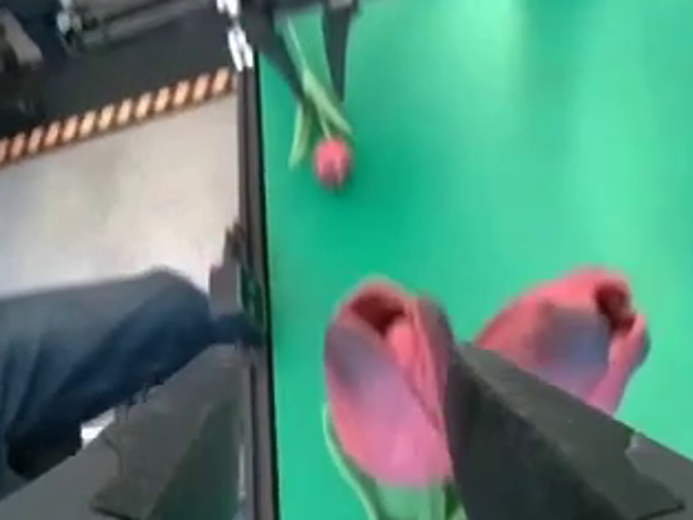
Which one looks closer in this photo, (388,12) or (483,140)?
(483,140)

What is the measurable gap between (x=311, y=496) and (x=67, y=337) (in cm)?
48.5

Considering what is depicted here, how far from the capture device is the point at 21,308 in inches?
33.92

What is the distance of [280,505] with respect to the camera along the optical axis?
18.90 inches

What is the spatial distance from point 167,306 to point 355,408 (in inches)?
31.10

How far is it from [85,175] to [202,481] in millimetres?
2157

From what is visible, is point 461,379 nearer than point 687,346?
Yes

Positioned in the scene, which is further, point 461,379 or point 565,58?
point 565,58

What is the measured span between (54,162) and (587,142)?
6.316 ft

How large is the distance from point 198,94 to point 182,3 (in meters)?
1.306

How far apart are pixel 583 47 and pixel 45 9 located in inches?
23.41

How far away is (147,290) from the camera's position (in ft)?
2.984

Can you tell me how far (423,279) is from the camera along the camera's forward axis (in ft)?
1.801

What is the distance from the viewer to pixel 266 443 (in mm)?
507

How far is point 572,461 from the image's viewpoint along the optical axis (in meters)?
0.075

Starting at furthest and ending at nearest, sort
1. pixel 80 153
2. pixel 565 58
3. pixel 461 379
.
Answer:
pixel 80 153, pixel 565 58, pixel 461 379

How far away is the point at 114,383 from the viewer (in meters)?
0.862

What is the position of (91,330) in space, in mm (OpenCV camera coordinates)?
(-313, 87, 855)

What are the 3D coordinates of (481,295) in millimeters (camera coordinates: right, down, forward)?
(96, 26, 529)

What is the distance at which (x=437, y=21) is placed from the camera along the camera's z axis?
27.89 inches

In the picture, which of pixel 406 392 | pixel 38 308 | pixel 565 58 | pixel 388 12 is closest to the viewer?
pixel 406 392

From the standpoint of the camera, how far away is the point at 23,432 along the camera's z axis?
0.797 m

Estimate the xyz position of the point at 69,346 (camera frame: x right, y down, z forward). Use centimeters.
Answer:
(-33.4, 10.4, 83.8)
